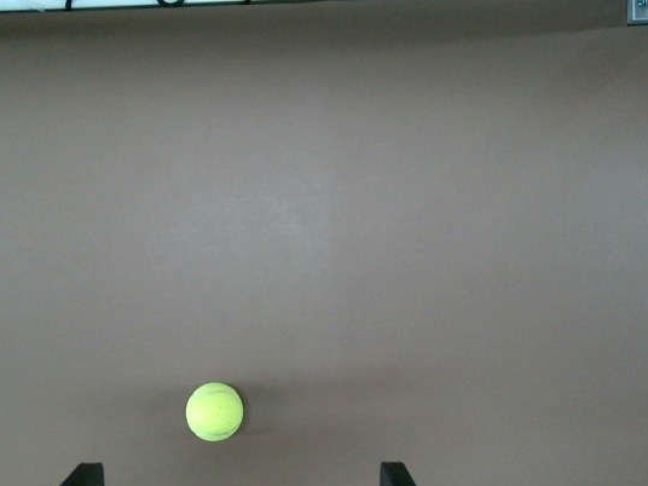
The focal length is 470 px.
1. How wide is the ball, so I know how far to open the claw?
roughly 6.5 cm
